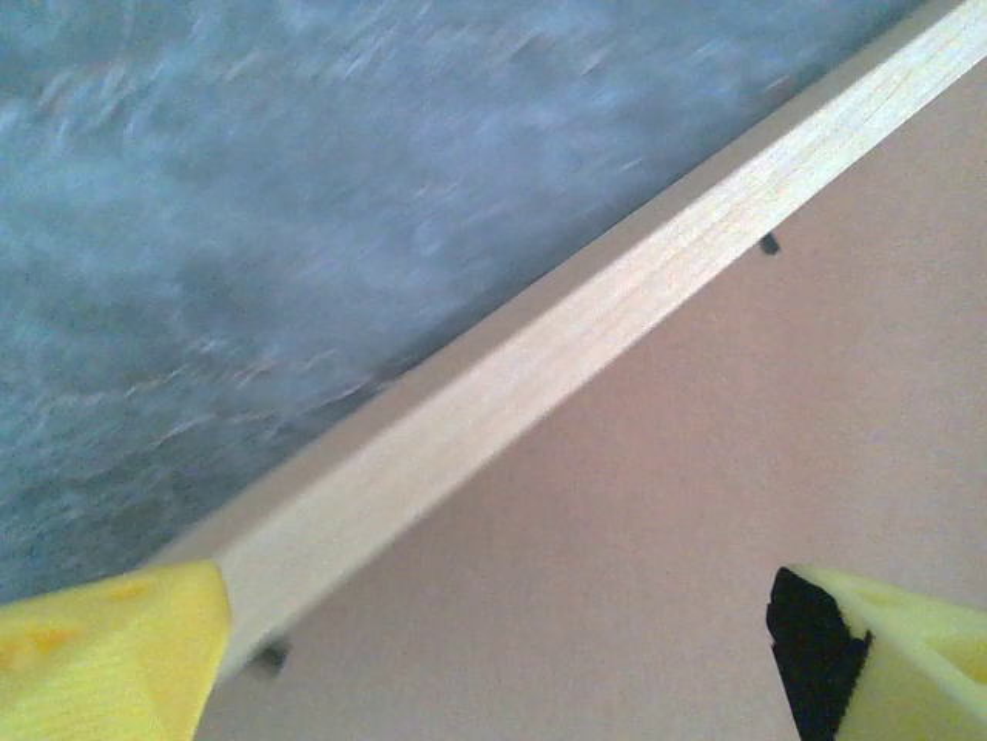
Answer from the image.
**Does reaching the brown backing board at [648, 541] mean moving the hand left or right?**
right

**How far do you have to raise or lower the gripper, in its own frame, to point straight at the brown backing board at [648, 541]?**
down by 5.2 cm

